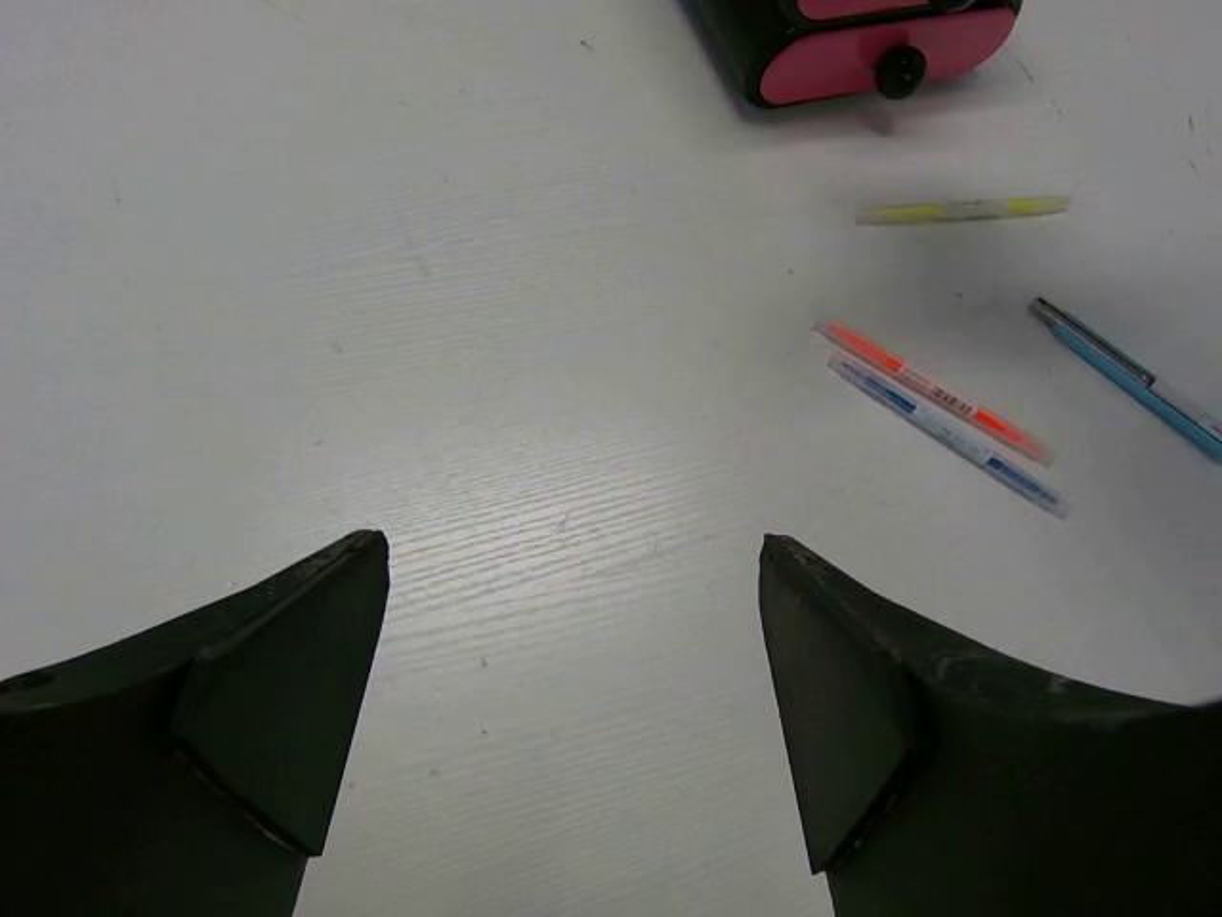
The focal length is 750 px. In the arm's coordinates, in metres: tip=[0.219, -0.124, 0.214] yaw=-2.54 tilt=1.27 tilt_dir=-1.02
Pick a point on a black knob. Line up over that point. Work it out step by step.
Black knob: at (902, 67)
Where the gripper would land: (507, 669)
Error right in the image: about 0.212 m
Error up in the image: about 0.347 m
Image right, in the arm's axes = (cos(yaw), sin(yaw)) = (cos(-2.54), sin(-2.54)) = (-0.824, -0.566)
Image up, in the arm's axes = (-sin(yaw), cos(yaw)) = (0.566, -0.824)
Move = error right * image right + error up * image up = 0.212 * (-0.824, -0.566) + 0.347 * (0.566, -0.824) = (0.022, -0.406) m
New position = tip + move = (0.219, -0.124) + (0.022, -0.406) = (0.241, -0.530) m
Distance to move = sqrt(0.022^2 + (-0.406)^2) = 0.407 m
Already lined up (within 0.02 m)? 0.407 >= 0.02, so no
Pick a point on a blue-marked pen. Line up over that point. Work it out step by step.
Blue-marked pen: at (850, 371)
Where the gripper would land: (507, 669)
Error right in the image: about 0.180 m
Error up in the image: about 0.164 m
Image right, in the arm's axes = (cos(yaw), sin(yaw)) = (cos(-2.54), sin(-2.54)) = (-0.824, -0.566)
Image up, in the arm's axes = (-sin(yaw), cos(yaw)) = (0.566, -0.824)
Move = error right * image right + error up * image up = 0.180 * (-0.824, -0.566) + 0.164 * (0.566, -0.824) = (-0.055, -0.237) m
New position = tip + move = (0.219, -0.124) + (-0.055, -0.237) = (0.164, -0.361) m
Distance to move = sqrt((-0.055)^2 + (-0.237)^2) = 0.243 m
Already lined up (within 0.02 m)? 0.243 >= 0.02, so no
